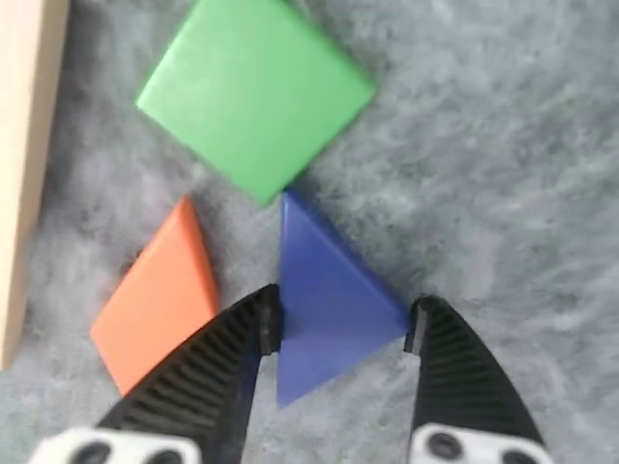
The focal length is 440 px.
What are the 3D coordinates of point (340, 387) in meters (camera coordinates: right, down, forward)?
(0.011, 0.051, 0.141)

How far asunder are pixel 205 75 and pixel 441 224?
0.214 ft

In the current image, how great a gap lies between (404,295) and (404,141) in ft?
0.143

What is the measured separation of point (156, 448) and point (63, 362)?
3.46 inches

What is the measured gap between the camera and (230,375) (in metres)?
0.092

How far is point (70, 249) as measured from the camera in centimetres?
11.9

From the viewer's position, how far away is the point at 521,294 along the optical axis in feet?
0.390

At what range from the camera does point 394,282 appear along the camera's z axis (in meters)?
0.118

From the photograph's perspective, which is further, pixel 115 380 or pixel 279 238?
pixel 115 380

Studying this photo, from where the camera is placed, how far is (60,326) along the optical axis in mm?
133

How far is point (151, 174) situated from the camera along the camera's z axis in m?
0.107

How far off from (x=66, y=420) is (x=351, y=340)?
0.110 meters

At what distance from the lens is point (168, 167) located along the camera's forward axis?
105 mm

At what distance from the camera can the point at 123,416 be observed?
0.079 m

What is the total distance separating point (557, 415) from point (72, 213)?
159 mm

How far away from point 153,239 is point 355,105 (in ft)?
0.201

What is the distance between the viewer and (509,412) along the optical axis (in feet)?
0.273

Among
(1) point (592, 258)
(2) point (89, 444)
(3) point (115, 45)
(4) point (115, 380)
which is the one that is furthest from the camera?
(4) point (115, 380)

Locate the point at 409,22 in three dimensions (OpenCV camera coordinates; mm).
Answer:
(21, -41, 87)

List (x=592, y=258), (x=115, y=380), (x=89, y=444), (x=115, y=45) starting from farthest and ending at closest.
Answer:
(x=115, y=380) > (x=592, y=258) > (x=115, y=45) > (x=89, y=444)

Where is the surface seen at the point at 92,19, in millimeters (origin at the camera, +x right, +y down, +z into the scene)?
(-43, -42, 90)

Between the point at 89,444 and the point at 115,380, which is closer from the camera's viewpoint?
the point at 89,444

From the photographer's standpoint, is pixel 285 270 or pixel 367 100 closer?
pixel 367 100
